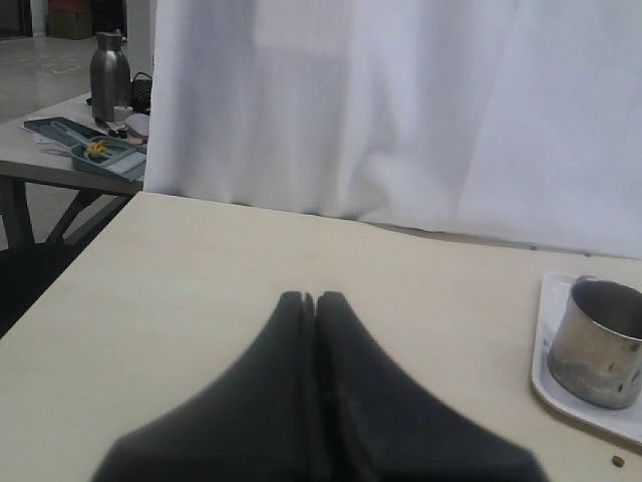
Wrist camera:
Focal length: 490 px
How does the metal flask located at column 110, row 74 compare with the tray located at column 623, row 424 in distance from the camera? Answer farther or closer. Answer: farther
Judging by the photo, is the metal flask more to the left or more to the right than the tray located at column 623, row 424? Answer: left
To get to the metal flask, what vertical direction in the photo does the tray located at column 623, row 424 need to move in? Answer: up
